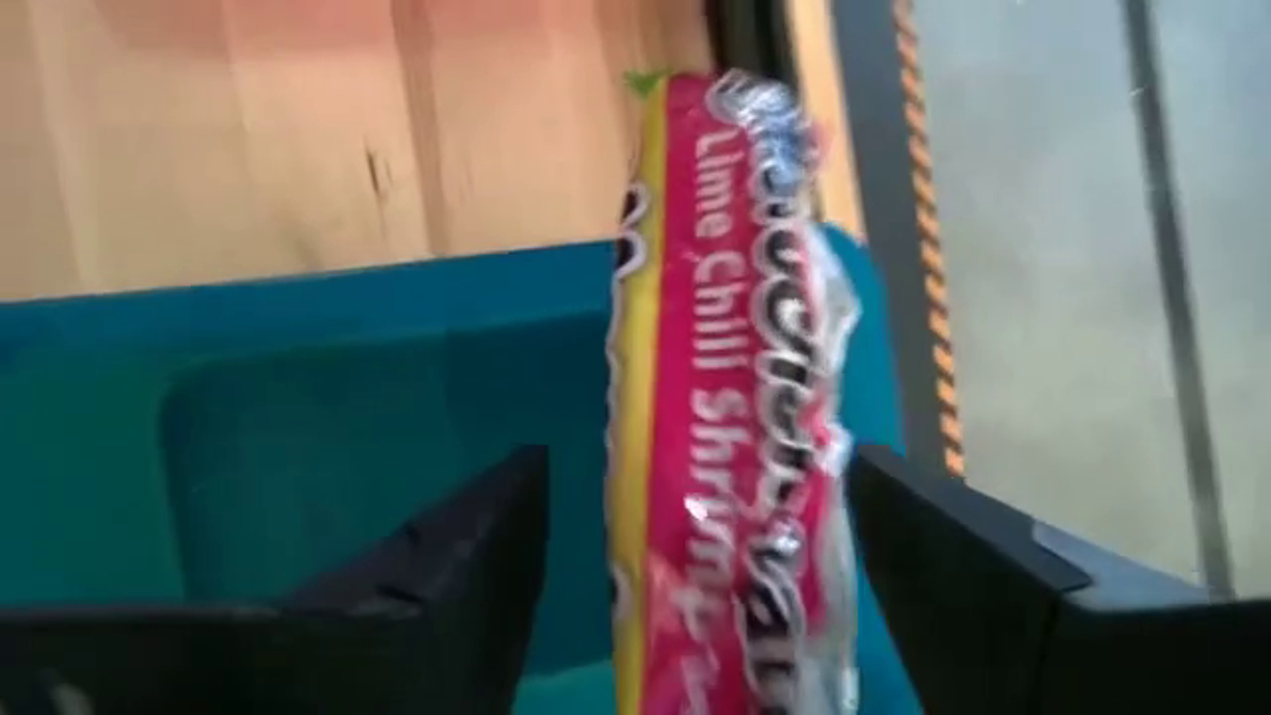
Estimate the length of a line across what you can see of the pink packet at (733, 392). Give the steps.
Actual size ≈ 3.2 cm
Edge pixels: (608, 392), (837, 392)
Size in pixels = 837 - 608 = 229 px
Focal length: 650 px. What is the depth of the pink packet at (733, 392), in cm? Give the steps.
Distance = focal length · actual size / size in pixels = 650 · 3.2 / 229 = 9.1 cm
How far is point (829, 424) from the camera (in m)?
0.089
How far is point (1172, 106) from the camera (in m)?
1.367
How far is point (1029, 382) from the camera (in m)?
1.265
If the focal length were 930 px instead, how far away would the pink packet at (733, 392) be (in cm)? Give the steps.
Distance = focal length · actual size / size in pixels = 930 · 3.2 / 229 = 13.0 cm
